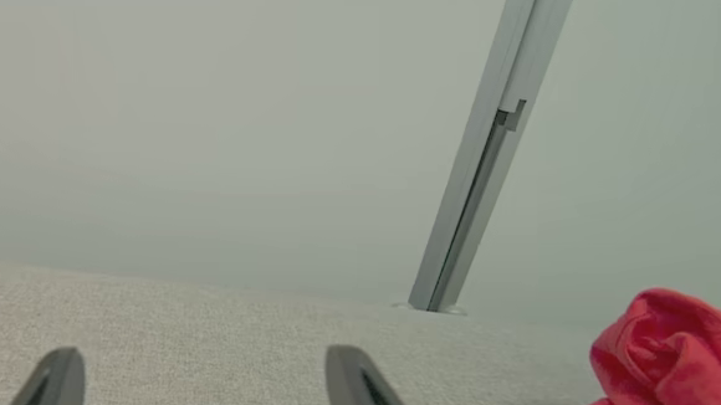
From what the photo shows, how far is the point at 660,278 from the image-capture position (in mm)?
859

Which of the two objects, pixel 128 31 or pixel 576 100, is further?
pixel 576 100

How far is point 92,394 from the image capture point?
0.910 feet

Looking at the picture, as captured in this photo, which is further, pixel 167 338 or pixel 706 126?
pixel 706 126

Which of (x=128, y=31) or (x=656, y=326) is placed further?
(x=128, y=31)

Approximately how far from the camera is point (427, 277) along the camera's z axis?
0.80 m

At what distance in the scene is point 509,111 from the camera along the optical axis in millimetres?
756

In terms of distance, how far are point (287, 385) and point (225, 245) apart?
0.42 meters

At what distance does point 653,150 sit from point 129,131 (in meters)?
0.59

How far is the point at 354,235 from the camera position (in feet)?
2.48

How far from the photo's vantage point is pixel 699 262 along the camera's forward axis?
861mm

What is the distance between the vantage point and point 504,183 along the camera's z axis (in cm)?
78.3

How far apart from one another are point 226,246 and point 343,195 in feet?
0.49

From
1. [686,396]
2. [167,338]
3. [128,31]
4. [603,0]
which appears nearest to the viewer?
[686,396]

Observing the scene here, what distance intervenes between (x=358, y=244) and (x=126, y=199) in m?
0.28

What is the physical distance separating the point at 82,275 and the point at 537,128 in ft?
1.78

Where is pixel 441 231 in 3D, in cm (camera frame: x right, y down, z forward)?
(9.4, 3.8, 78.2)

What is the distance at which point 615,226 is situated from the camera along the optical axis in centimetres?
82.7

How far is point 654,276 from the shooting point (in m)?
0.86

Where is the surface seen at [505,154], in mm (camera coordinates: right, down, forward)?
(160, -51, 769)

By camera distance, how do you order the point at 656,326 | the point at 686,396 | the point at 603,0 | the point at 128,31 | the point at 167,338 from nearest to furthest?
the point at 686,396 < the point at 656,326 < the point at 167,338 < the point at 128,31 < the point at 603,0

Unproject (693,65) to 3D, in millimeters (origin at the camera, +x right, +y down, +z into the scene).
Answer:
(352, -145, 773)

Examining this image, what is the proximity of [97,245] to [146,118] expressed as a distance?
164 mm
